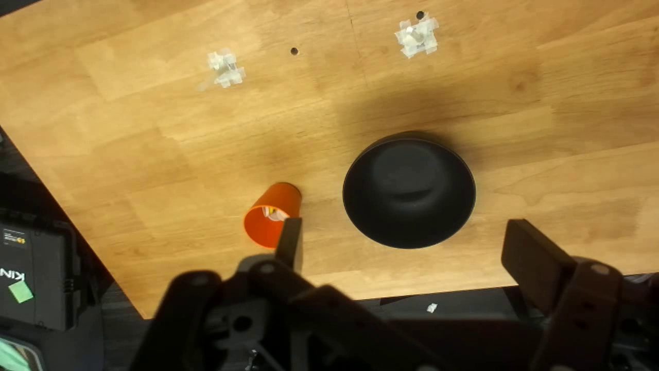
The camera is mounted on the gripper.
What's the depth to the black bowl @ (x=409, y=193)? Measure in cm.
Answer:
56.0 centimeters
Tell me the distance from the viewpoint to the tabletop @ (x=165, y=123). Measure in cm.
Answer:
57.0 centimeters
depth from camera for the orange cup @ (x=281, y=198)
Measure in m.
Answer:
0.540 meters
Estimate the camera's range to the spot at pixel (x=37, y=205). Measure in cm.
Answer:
152.3 centimeters
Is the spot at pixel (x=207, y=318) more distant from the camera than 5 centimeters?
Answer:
yes
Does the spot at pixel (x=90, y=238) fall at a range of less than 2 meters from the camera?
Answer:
yes
